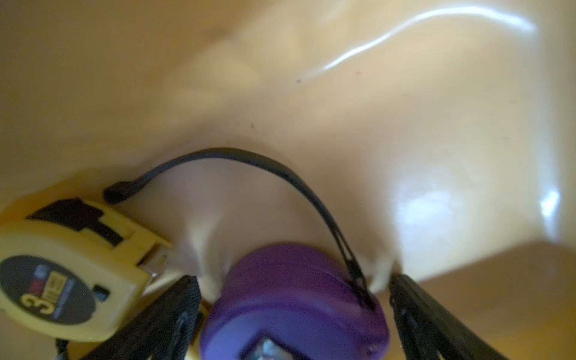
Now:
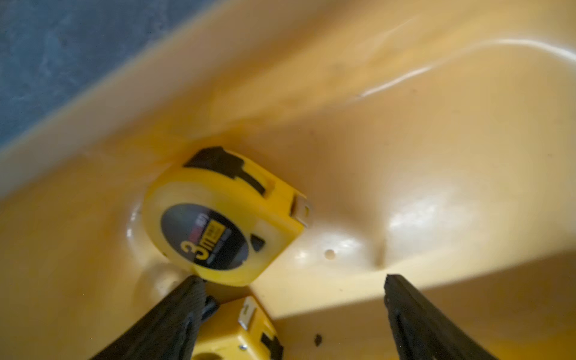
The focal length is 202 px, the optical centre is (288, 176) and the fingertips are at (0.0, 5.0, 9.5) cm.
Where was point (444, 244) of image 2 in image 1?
[406, 242]
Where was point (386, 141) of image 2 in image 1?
[333, 130]
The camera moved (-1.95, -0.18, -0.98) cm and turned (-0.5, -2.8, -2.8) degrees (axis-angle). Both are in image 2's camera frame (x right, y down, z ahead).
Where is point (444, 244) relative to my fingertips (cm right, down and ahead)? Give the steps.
Same point in image 1: (406, 242)
Lens distortion: small
Without the rotation = (406, 242) rotated by (0.5, 2.8, 2.8) degrees = (416, 248)
Disparity in x = 416 - 444 = -28 px
Pixels from centre = 416 - 288 = 128 px
Depth = (focal length * move right - pixels from centre * move ahead) / disparity = (202 * (-1.95) - 128 * (-0.98)) / (-28) = (-393.9 - (-125.44)) / (-28) = -268.46 / (-28) = 9.6 cm
Right of the camera = (x - centre x) * depth / focal length = (444 - 288) * 9.6 / 202 = 7.4 cm
Down from the camera = (y - centre y) * depth / focal length = (244 - 176) * 9.6 / 202 = 3.2 cm
From the fingertips = (right, down, depth) - fingertips = (7.4, 3.2, 9.6) - (0.0, 5.0, 9.5) = (7.4, -1.8, 0.1) cm
Would closing now pinch that exact spot? no
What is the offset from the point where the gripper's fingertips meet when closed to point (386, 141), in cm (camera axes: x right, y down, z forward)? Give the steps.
Same point in image 1: (333, 130)
Lens distortion: small
Without the rotation = (333, 130) rotated by (0.5, 2.8, 2.8) degrees = (346, 130)
Disparity in x = 346 - 386 = -40 px
Pixels from centre = 346 - 288 = 58 px
Depth = (focal length * move right - pixels from centre * move ahead) / disparity = (202 * (-1.95) - 58 * (-0.98)) / (-40) = (-393.9 - (-56.84)) / (-40) = -337.06 / (-40) = 8.4 cm
Right of the camera = (x - centre x) * depth / focal length = (386 - 288) * 8.4 / 202 = 4.1 cm
Down from the camera = (y - centre y) * depth / focal length = (141 - 176) * 8.4 / 202 = -1.5 cm
From the fingertips = (right, down, depth) - fingertips = (4.1, -1.5, 8.4) - (0.0, 5.0, 9.5) = (4.1, -6.5, -1.1) cm
Would closing now pinch that exact spot? no
